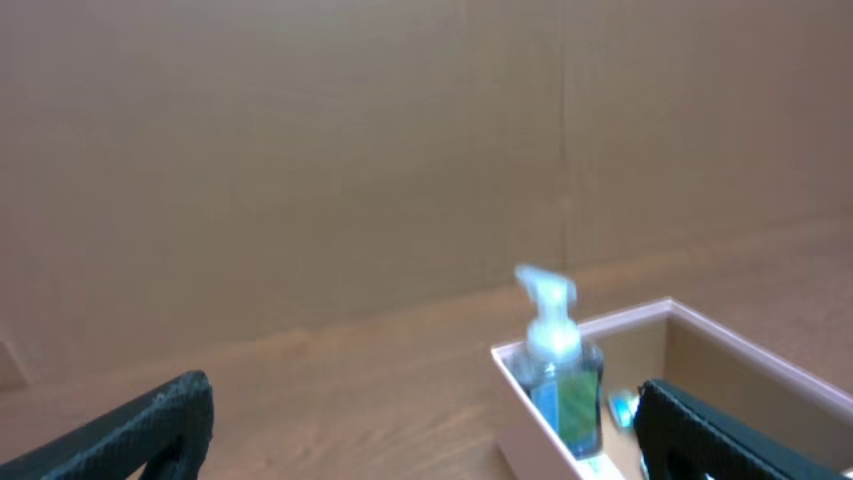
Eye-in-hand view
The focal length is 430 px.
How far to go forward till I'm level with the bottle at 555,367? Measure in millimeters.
184 mm
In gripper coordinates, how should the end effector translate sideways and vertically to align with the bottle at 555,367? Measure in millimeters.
97 mm right, 160 mm down
